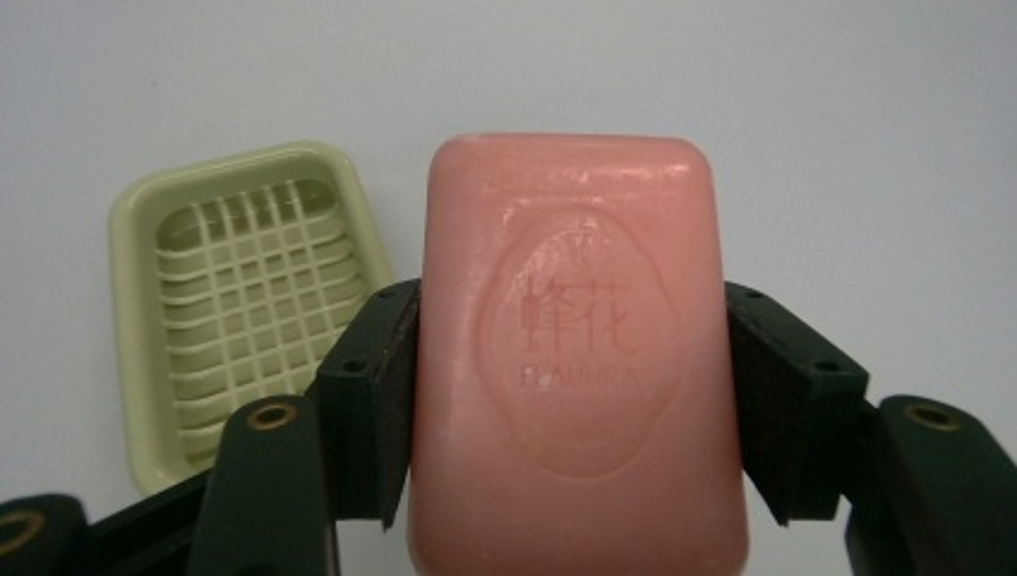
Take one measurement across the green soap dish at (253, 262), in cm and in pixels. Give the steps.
Real size ~ 8.4 cm
Edges: (118, 341), (390, 281)
Apparent size = sqrt((390 - 118)**2 + (341 - 281)**2) = 279 px
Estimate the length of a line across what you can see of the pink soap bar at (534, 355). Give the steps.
Real size ~ 4.9 cm
Edges: (418, 355), (727, 355)
Apparent size = 727 - 418 = 309 px
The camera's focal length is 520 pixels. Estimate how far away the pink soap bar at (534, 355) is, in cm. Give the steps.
Distance from the camera = focal length * real size / apparent size = 520 * 4.9 / 309 = 8.2 cm
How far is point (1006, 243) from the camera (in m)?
0.25
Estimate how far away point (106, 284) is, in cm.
19.8
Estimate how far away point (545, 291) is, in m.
0.08
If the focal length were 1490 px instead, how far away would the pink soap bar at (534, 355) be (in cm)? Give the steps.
Distance from the camera = focal length * real size / apparent size = 1490 * 4.9 / 309 = 23.6 cm
